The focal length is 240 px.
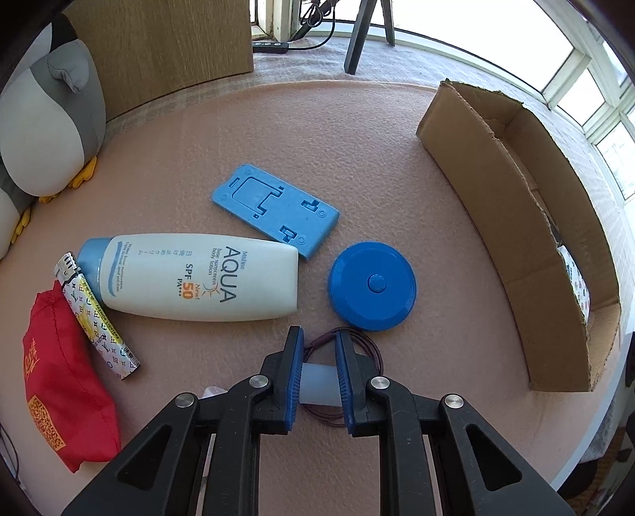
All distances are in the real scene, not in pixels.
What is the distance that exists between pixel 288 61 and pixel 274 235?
248 millimetres

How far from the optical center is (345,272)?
0.412 ft

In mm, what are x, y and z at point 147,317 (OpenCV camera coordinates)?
(-102, 28, 118)

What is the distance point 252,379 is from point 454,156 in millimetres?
194

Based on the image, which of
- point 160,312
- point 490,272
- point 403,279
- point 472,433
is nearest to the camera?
point 472,433

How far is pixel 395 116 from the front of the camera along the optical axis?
191 millimetres

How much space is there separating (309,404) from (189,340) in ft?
0.243

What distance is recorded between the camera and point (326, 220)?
0.139 m

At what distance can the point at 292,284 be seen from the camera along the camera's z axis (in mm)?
116

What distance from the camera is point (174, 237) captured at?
11.2 centimetres

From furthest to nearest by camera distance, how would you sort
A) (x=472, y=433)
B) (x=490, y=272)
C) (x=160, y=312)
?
1. (x=490, y=272)
2. (x=160, y=312)
3. (x=472, y=433)

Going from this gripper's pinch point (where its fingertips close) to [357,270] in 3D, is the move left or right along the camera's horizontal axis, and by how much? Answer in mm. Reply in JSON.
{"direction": "right", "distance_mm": 20}

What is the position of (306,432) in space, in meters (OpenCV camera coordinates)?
(-0.007, 0.087, 0.110)

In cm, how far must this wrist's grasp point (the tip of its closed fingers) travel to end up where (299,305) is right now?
1.9

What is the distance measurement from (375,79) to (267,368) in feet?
1.000

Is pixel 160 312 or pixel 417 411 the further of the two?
pixel 160 312

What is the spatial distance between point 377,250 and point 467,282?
75 millimetres

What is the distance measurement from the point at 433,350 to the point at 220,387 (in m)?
0.124

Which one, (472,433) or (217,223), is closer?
(472,433)

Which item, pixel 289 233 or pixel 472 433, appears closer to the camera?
pixel 472 433

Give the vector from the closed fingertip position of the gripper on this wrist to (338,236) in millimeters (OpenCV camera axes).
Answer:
(12, -55, 15)

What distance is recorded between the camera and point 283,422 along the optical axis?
65mm

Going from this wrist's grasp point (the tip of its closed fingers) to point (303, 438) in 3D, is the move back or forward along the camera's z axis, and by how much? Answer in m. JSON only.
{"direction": "back", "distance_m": 0.021}

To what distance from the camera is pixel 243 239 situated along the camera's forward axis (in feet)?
0.388

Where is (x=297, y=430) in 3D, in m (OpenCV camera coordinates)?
(-0.012, 0.086, 0.110)

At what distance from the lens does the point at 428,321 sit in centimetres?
13.6

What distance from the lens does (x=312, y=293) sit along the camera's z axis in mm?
134
